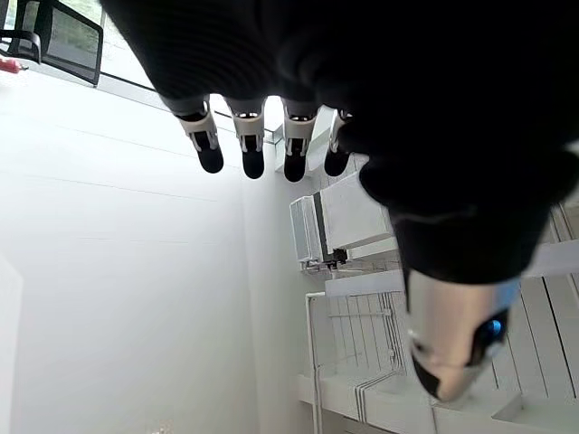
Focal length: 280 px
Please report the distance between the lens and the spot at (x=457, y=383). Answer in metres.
The spot at (x=457, y=383) sits about 0.10 m away.

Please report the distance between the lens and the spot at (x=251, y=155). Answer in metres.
The spot at (x=251, y=155) sits about 0.17 m away.

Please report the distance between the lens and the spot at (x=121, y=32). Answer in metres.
The spot at (x=121, y=32) sits about 0.07 m away.

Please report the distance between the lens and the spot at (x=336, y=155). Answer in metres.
The spot at (x=336, y=155) sits about 0.15 m away.

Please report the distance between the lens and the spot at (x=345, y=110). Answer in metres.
The spot at (x=345, y=110) sits about 0.07 m away.

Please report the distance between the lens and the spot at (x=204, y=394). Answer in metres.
The spot at (x=204, y=394) sits about 1.98 m away.

